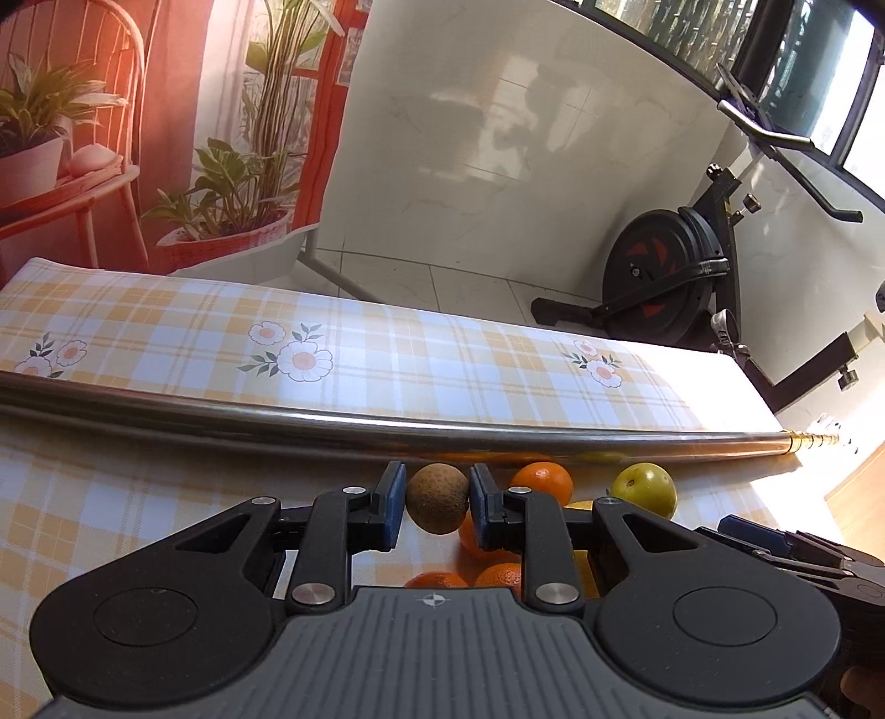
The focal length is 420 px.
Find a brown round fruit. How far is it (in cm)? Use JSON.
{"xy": [437, 490], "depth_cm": 13.7}
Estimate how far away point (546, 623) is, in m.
0.052
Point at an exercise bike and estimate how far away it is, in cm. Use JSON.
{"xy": [671, 288], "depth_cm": 102.3}
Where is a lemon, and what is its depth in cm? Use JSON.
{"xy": [643, 485], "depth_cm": 22.7}
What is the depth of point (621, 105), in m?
1.023
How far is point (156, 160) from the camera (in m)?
0.534
